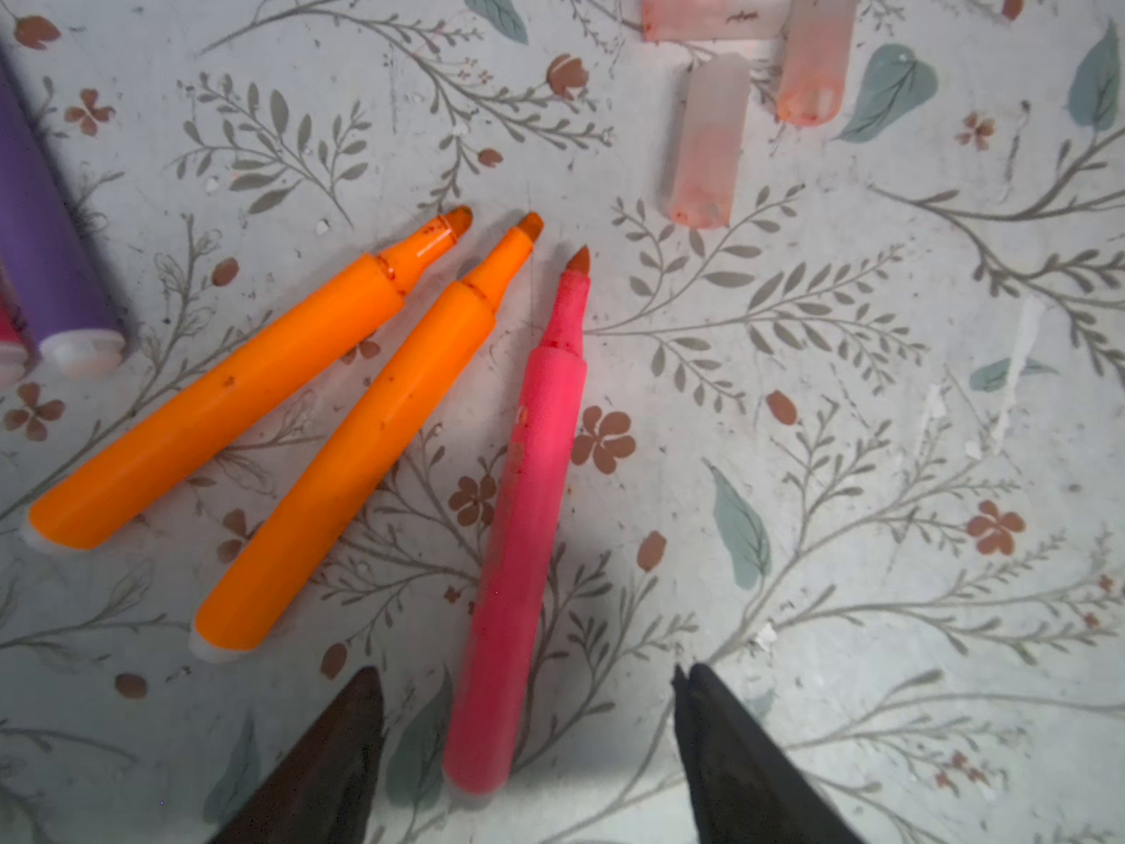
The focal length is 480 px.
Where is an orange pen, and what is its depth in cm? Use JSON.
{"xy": [270, 572], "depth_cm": 10.6}
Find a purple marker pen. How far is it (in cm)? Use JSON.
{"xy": [21, 203], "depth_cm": 11.4}
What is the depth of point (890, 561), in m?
0.122
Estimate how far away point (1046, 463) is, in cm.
12.5
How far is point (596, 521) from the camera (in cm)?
12.1
